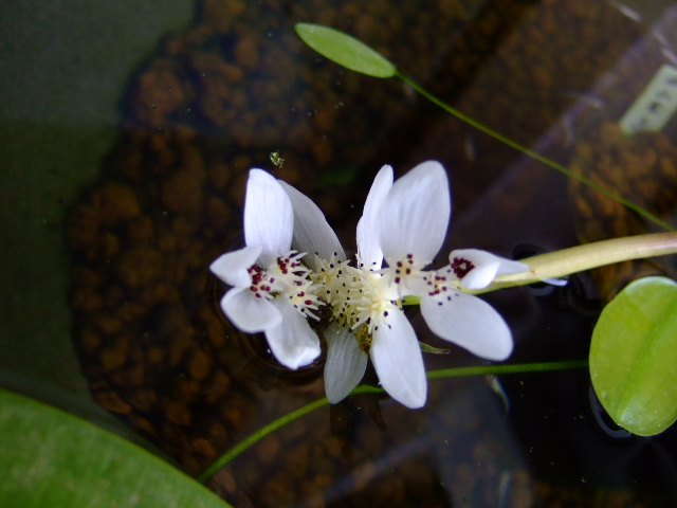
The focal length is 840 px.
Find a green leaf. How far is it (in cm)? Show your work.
Location: (345, 50)
Endpoints: (294, 26), (395, 74)
Apparent span = sqrt((395 - 294)**2 + (74 - 26)**2) = 112 px
True span ~ 2.6 cm
Depth = focal length * true span / apparent span = 840 * 2.6 / 112 = 19.5 cm
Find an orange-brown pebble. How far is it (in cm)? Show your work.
Location: (115, 204)
Endpoints: (91, 198), (140, 211)
Apparent span = sqrt((140 - 91)**2 + (211 - 198)**2) = 51 px
True span ~ 1.1 cm
Depth = focal length * true span / apparent span = 840 * 1.1 / 51 = 18.1 cm
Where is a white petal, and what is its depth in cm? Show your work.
Location: (372, 219)
Endpoints: (366, 266), (383, 166)
Apparent span = sqrt((383 - 366)**2 + (266 - 166)**2) = 101 px
True span ~ 1.9 cm
Depth = focal length * true span / apparent span = 840 * 1.9 / 101 = 15.8 cm
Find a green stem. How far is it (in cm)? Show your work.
Location: (374, 388)
Endpoints: (197, 477), (584, 360)
Apparent span = sqrt((584 - 197)**2 + (477 - 360)**2) = 404 px
True span ~ 8.4 cm
Depth = focal length * true span / apparent span = 840 * 8.4 / 404 = 17.5 cm
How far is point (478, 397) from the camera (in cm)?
18.3
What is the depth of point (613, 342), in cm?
17.5
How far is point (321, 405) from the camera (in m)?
0.18
